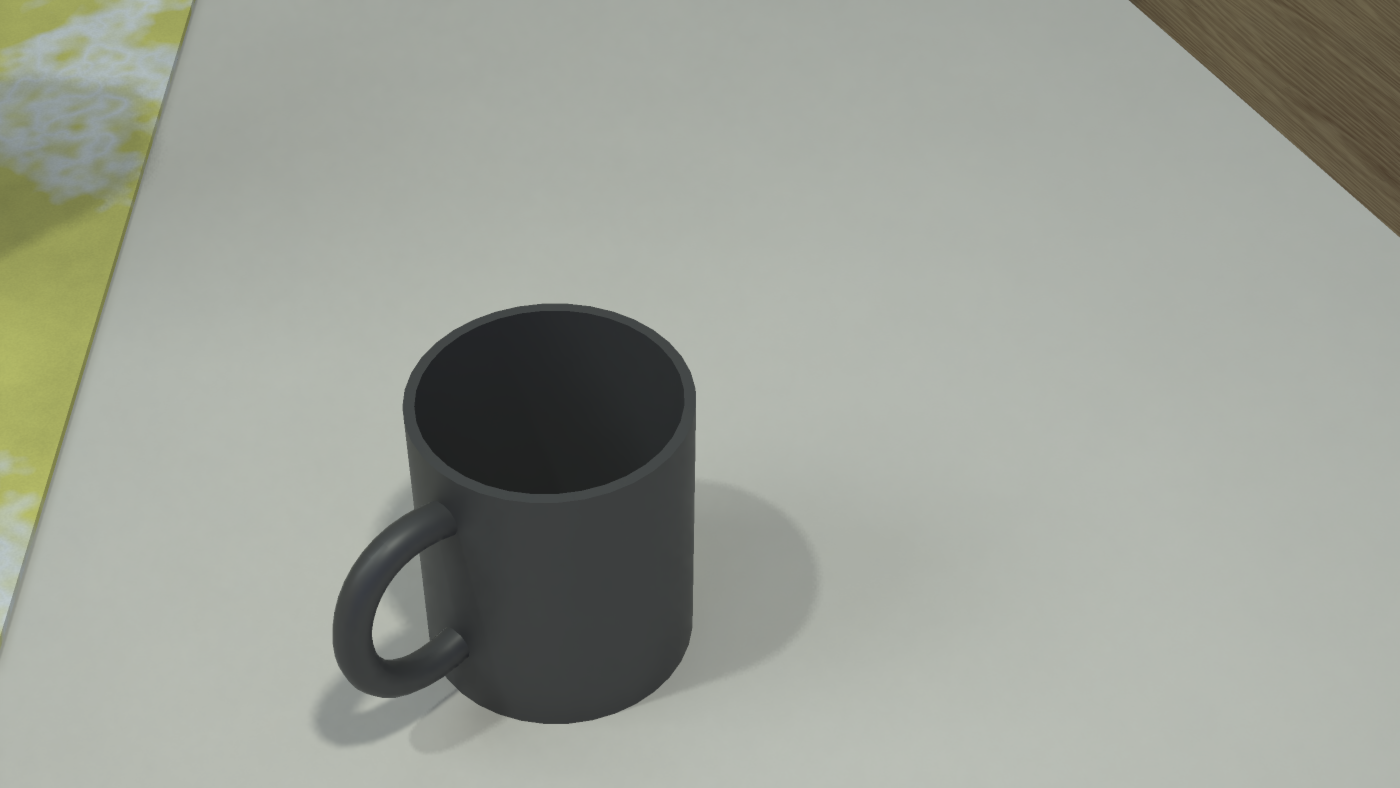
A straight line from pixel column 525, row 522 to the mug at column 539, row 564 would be 1.5cm long.
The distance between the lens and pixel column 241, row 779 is 54.1cm.
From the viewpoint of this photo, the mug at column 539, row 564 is 51.2cm away.
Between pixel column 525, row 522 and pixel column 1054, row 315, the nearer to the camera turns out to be pixel column 525, row 522.
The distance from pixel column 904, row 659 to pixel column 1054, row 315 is 16.1cm.
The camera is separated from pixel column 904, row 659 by 57.4cm.
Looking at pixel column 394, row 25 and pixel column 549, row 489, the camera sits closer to pixel column 549, row 489.
